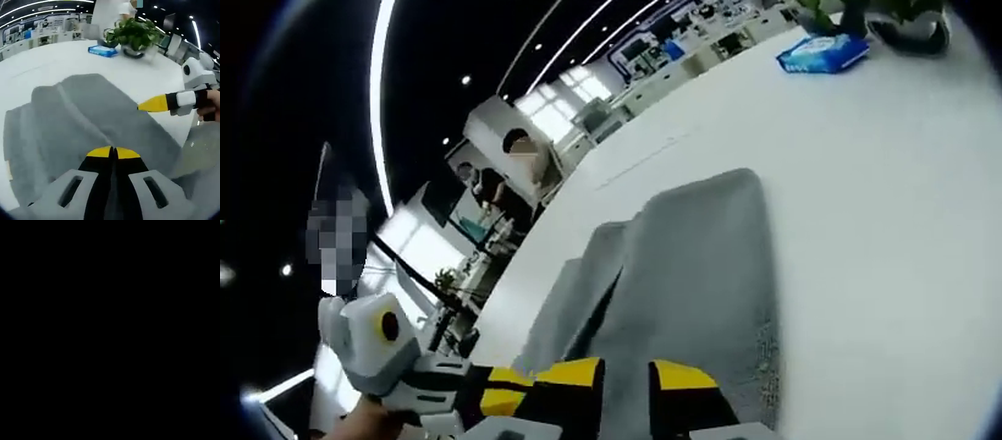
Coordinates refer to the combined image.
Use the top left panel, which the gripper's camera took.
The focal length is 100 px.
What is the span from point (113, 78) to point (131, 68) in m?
0.173

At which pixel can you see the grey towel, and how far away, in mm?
(75, 114), 207 mm

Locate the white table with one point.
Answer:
[2, 87]

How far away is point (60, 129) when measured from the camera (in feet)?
0.577

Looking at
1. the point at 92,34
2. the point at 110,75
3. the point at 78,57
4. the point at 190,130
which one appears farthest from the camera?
the point at 92,34

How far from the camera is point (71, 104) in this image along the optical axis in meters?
0.225

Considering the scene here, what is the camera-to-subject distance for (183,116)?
27.8cm

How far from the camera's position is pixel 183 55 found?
3632 millimetres

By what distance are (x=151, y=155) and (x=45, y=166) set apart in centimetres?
20.6

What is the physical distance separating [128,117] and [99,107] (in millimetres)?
72

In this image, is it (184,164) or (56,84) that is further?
(56,84)

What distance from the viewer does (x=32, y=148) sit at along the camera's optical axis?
13.2cm

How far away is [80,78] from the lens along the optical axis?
309mm

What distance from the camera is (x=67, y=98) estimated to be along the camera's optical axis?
23.5 cm

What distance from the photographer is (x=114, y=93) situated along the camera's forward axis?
0.283 metres

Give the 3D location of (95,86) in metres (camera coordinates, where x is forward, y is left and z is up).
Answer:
(0.289, 0.044, 0.070)

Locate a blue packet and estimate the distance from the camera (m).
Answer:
(102,50), 0.497 m

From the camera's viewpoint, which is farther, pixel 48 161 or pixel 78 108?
pixel 78 108

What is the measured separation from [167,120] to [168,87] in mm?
239

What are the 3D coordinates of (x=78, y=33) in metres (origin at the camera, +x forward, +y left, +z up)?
(2.094, 0.955, 2.254)

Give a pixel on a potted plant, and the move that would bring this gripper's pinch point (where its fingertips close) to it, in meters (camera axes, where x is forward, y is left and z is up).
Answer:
[133,32], offset (0.317, -0.140, 0.517)
